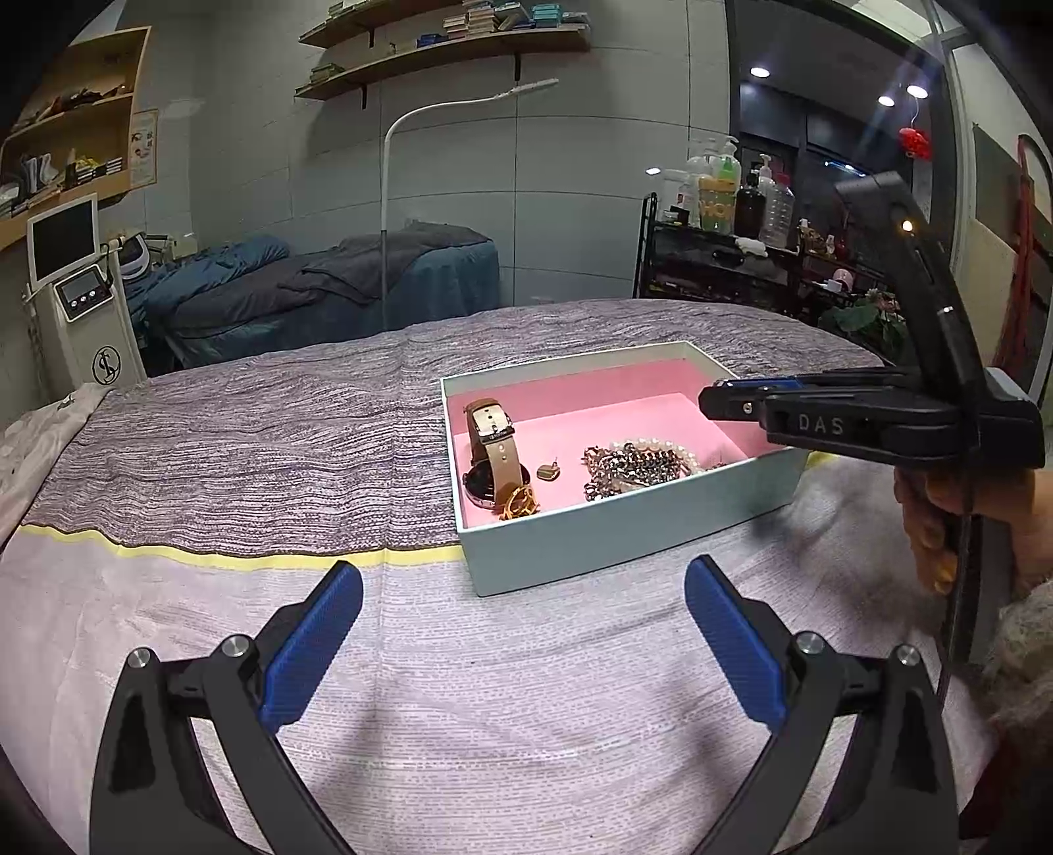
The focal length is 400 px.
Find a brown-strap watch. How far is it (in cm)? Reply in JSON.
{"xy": [491, 431], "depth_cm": 21.5}
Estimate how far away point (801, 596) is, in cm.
15.9
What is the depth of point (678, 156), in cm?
102.2
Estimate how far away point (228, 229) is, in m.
1.692
